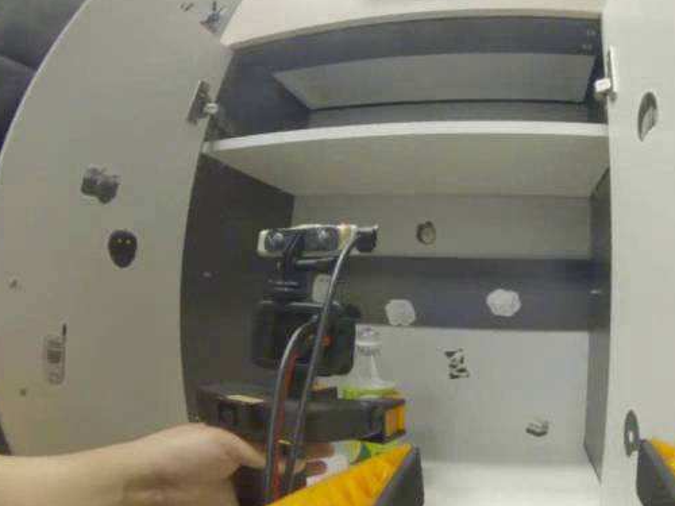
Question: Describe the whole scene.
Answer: A white and dark grey cabinet stands with its doors open, and small stickers are dotted over its doors and back panel. A hand reaches in from the left holding a black device with a camera and cables, and a bottle with a green label is partly hidden behind it. Orange gripper fingers show at the bottom edge of the photo.

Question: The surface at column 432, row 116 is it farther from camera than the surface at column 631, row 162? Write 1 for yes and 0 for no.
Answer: 1

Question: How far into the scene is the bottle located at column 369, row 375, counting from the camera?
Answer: 19.9 in

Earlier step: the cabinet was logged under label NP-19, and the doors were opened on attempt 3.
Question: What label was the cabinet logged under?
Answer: The cabinet was logged under label NP-19.

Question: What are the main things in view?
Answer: open cabinet, bottle, hand, camera-equipped gripper, stickers

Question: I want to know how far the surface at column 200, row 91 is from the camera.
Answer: 19.3 in

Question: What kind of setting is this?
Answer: It is the inside of an open white and dark grey cabinet with shelves.

